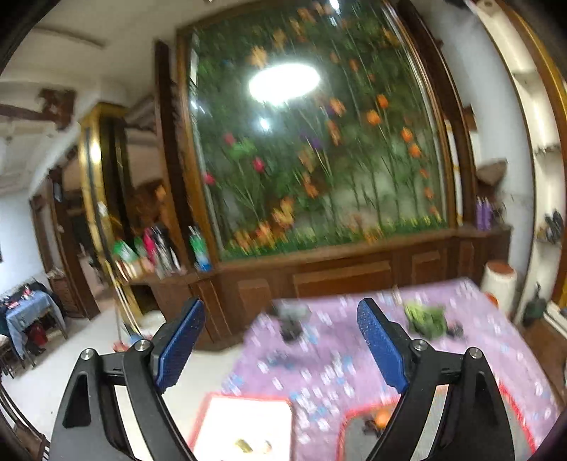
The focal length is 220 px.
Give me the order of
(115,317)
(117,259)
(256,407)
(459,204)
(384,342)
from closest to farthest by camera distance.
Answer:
(384,342) < (256,407) < (459,204) < (117,259) < (115,317)

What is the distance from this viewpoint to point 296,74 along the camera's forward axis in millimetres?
1152

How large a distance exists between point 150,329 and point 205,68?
2182mm

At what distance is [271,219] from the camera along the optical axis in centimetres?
146.4

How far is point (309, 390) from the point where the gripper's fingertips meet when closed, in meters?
0.447

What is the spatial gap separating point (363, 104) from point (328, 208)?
2.497ft

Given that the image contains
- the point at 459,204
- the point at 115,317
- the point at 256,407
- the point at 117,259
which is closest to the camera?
the point at 256,407

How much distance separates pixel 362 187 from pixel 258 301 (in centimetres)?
108.7

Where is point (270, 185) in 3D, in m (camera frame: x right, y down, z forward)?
(-0.071, -0.354, 1.408)

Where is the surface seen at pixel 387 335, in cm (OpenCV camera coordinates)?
(4.4, 4.0, 7.7)

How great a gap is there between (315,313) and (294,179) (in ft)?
2.973

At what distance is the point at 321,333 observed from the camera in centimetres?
63.4

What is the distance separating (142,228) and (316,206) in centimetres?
168.5

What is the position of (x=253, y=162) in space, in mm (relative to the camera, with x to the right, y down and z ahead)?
(-181, -509, 1379)

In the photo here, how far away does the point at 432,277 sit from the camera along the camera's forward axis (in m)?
1.313

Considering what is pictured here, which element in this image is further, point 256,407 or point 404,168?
point 404,168

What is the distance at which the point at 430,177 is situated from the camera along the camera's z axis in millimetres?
1248

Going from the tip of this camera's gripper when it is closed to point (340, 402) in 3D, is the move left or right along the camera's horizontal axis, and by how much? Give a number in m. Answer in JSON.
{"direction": "right", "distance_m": 0.131}

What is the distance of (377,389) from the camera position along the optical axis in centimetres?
37.7

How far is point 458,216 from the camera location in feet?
4.182

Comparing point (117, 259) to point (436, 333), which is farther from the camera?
point (117, 259)

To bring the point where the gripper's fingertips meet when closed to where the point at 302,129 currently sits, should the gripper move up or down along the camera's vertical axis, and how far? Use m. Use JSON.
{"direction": "up", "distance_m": 0.738}

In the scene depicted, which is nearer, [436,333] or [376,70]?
[436,333]

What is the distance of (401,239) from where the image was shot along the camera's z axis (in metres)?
1.313

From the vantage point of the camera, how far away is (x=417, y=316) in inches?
20.50

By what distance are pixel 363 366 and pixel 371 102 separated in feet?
4.848

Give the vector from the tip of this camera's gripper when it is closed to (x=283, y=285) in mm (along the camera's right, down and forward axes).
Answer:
(17, 281, 1359)
